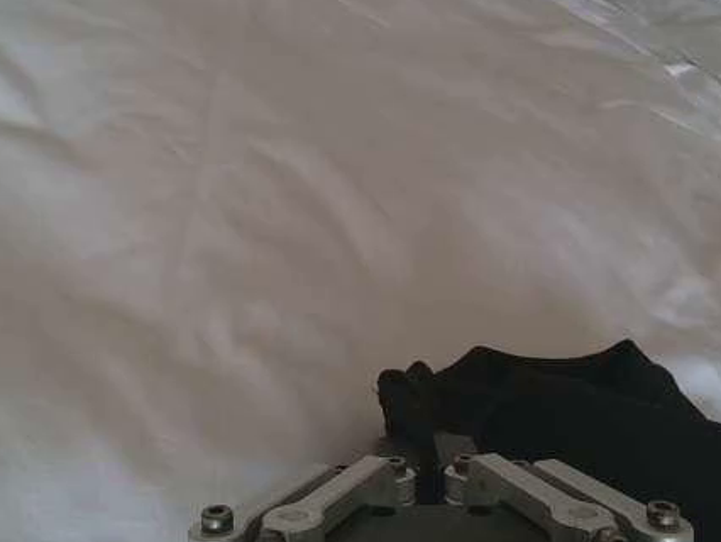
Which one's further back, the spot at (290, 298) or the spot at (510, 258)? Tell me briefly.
It would be the spot at (510, 258).

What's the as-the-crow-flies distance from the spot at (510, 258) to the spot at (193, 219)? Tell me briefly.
Close to 18.7 centimetres.

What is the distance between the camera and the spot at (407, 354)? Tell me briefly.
The depth is 28.8 centimetres.

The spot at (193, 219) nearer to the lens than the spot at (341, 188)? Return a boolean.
true

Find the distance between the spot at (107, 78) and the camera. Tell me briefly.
Roughly 34.0 centimetres.

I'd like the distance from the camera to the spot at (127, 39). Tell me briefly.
Roughly 37.8 centimetres from the viewpoint.

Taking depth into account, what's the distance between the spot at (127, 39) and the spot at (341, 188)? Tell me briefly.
About 15.0 centimetres apart.

